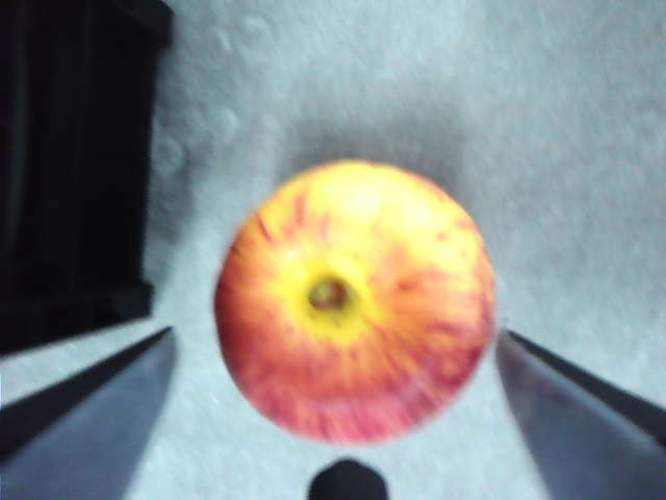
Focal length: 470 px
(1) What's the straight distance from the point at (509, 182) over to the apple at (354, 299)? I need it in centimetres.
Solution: roughly 8.7 centimetres
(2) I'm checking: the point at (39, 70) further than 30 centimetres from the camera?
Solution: No.
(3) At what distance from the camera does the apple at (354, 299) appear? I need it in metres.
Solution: Depth: 0.104 metres.
